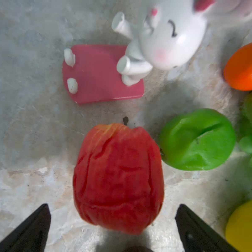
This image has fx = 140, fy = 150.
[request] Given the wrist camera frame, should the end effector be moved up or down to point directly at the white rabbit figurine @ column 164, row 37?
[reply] up
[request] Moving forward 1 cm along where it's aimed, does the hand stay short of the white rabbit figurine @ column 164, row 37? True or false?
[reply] true
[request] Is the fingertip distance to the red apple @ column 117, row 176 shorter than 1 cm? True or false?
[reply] false
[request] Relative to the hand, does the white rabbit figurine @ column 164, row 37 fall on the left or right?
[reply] right
